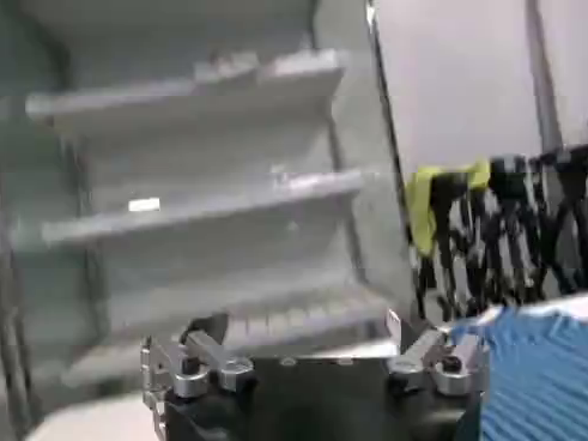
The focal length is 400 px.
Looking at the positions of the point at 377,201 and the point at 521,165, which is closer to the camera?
the point at 377,201

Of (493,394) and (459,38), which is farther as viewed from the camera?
(459,38)

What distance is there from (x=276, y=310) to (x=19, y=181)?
0.77m

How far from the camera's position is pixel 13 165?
0.95 meters

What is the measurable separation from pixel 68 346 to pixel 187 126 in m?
0.80

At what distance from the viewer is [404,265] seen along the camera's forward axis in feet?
3.40

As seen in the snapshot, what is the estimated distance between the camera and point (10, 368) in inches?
33.92

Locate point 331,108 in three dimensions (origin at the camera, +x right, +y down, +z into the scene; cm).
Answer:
(13.7, -41.4, 147.3)

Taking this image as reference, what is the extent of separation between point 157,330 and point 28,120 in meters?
0.70

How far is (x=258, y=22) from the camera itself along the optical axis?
1.45m

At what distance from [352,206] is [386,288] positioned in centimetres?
33.5

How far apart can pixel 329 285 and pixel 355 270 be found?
109 millimetres

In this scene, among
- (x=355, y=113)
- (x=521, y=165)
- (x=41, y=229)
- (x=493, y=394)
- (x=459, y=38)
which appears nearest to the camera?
(x=493, y=394)

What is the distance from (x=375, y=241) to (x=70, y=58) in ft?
4.04

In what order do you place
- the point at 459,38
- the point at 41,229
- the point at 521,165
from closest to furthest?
the point at 41,229 → the point at 521,165 → the point at 459,38

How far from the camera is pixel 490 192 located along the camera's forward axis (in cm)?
141.9

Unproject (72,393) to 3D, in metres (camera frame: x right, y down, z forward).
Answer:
(-0.596, 0.465, 1.036)

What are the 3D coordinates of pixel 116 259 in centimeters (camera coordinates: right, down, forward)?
(-61.0, 13.4, 134.2)

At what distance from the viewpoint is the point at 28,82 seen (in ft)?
3.61

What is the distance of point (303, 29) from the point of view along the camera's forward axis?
149.7 cm

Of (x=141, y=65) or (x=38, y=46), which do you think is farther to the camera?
(x=141, y=65)

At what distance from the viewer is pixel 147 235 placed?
1358 mm

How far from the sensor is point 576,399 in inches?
15.30
